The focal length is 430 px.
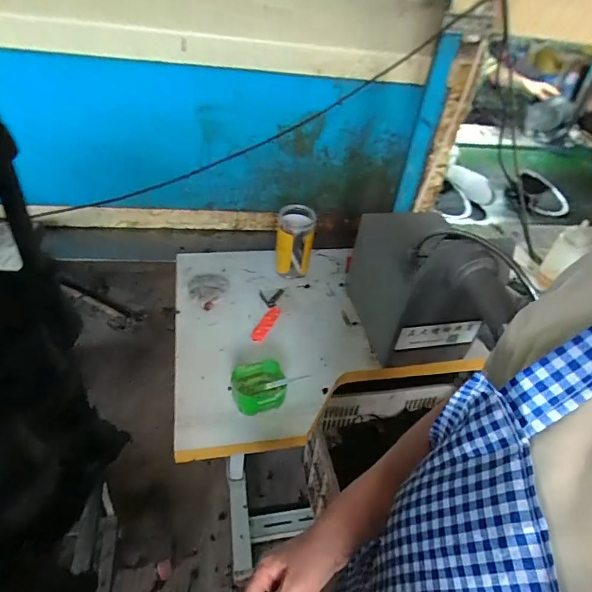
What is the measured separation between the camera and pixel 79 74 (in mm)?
1132

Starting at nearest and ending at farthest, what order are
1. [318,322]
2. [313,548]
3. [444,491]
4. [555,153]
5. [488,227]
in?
1. [444,491]
2. [313,548]
3. [318,322]
4. [488,227]
5. [555,153]

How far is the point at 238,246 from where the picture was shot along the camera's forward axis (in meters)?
1.349

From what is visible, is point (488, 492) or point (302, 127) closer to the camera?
point (488, 492)

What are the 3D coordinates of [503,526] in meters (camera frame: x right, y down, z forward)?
(0.097, 0.108, 0.201)

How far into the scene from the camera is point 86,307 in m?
2.090

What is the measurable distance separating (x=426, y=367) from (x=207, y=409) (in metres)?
0.477

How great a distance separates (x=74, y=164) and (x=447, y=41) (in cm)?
121.4

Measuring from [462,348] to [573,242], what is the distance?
47.6 cm

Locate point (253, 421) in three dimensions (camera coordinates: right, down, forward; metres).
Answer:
(-0.077, 0.228, 0.778)

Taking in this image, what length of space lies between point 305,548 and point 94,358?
1.672m

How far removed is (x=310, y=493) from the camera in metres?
1.501

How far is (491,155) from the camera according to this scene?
224.0 cm

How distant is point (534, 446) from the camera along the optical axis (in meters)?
0.208

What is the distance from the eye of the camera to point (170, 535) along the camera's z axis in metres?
1.360

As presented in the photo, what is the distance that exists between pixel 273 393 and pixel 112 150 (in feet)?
3.547

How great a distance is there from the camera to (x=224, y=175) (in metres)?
1.184

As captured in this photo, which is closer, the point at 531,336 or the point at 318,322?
the point at 531,336

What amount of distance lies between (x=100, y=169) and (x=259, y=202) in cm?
60.7

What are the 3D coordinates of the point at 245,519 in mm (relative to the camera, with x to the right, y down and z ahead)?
(-157, 700, 1342)

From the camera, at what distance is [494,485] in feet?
0.704

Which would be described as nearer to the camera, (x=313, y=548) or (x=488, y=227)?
(x=313, y=548)

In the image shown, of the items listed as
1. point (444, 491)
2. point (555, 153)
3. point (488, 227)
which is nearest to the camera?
point (444, 491)
